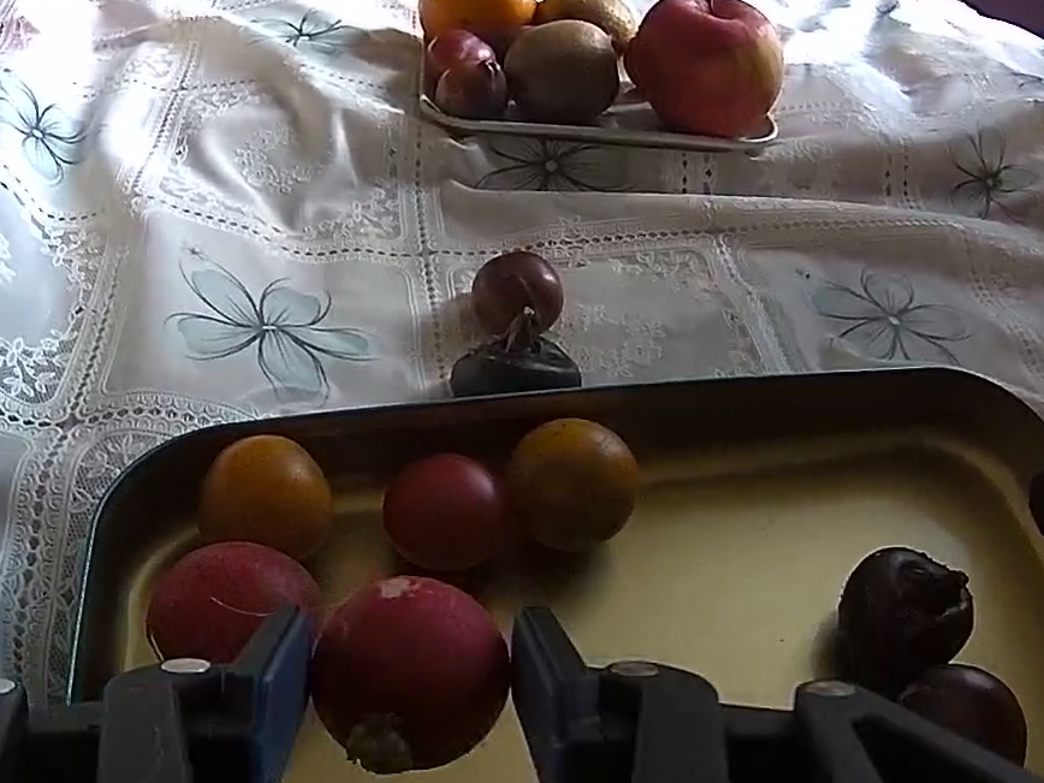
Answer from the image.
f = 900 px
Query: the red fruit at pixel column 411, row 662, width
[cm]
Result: 3.3 cm.
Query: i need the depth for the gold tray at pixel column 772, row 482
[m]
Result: 0.284 m.
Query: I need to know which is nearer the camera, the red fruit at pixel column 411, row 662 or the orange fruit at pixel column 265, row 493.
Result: The red fruit.
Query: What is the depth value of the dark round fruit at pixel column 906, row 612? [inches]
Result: 8.7 in.
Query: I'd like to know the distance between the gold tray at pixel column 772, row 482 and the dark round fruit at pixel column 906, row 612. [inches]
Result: 2.9 in.
